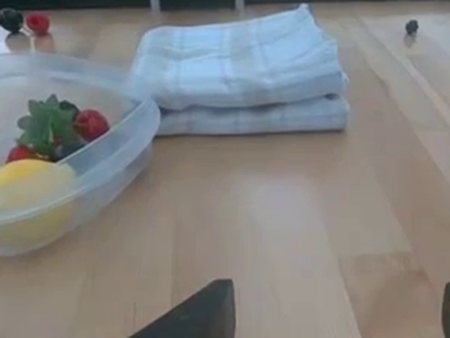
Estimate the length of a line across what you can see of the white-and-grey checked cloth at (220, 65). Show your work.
Physical size ≈ 15.7 cm
Opposite edges: (130, 79), (337, 48)
Size in pixels = √((337 − 130)² + (79 − 48)²) = 209 px
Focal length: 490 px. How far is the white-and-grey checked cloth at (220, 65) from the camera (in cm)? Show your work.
Depth = focal length × physical size ÷ size in pixels = 490 × 15.7 ÷ 209 = 36.8 cm
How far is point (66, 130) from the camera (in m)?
0.327
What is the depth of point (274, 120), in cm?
36.9
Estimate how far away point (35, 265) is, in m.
0.270
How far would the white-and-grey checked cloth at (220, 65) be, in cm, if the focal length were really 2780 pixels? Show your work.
Depth = focal length × physical size ÷ size in pixels = 2780 × 15.7 ÷ 209 = 208.8 cm
